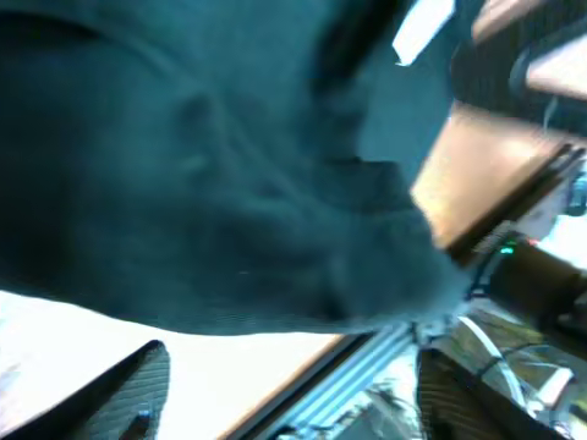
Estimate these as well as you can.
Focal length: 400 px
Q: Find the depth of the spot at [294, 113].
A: Roughly 19.2cm from the viewpoint.
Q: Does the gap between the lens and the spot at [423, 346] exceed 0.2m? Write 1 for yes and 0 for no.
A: 1
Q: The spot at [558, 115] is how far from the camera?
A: That's 8.3cm.
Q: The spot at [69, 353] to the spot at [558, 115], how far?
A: Roughly 21.4cm.
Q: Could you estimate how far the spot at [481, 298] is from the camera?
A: The depth is 33.3cm.
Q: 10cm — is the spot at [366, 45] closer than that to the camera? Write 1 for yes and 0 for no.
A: 0
